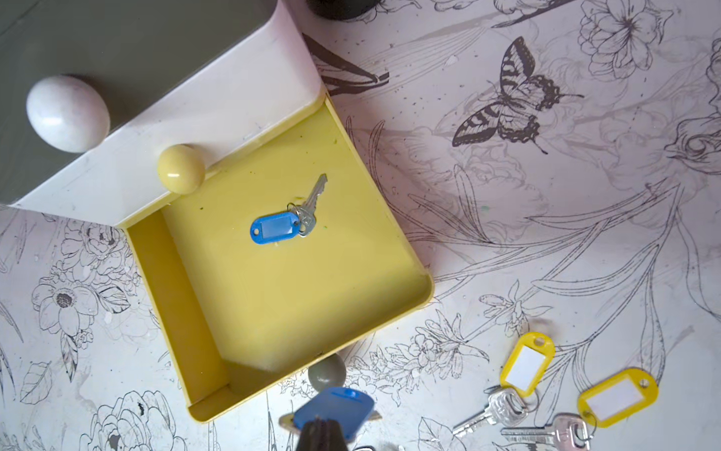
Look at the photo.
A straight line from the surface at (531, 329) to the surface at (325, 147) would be 20.8 cm long.
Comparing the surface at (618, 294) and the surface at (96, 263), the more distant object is the surface at (96, 263).
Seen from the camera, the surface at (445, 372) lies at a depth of 25.9 cm.
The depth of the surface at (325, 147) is 29.7 cm.
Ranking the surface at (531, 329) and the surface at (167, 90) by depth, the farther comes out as the surface at (531, 329).
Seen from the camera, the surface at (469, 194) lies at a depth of 27.7 cm.
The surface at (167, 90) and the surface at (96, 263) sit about 27.6 cm from each other.
